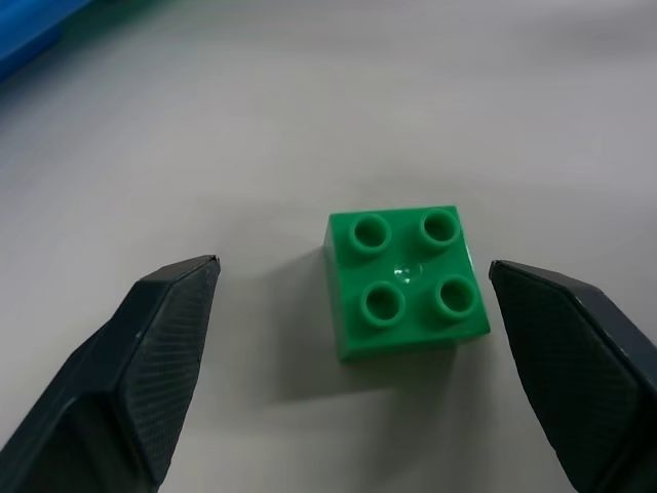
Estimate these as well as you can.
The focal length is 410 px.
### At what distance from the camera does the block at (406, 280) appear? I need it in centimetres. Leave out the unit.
9.2

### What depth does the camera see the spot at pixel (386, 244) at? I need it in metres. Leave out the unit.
0.091

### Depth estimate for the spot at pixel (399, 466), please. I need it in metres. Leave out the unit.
0.091

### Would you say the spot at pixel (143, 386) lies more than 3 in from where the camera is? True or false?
False.

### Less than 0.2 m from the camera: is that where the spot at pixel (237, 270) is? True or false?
True.

